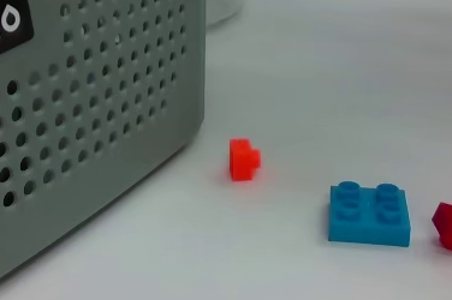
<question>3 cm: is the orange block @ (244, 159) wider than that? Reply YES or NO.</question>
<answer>NO.</answer>
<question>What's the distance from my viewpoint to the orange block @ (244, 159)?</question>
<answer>351 mm.</answer>
